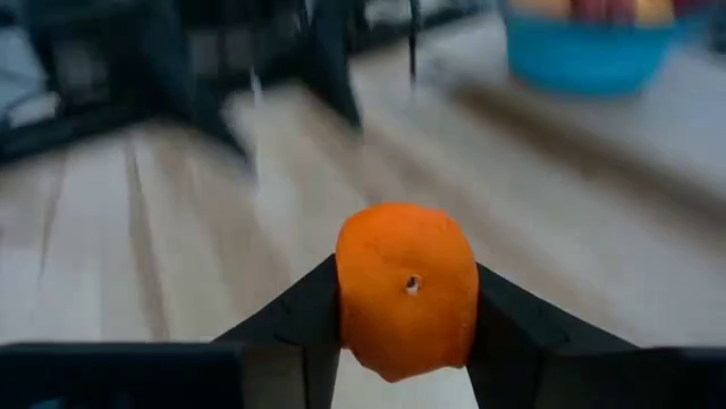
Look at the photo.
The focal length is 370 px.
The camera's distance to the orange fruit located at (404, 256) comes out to 8.2 centimetres.
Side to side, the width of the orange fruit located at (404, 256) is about 3.1 centimetres.
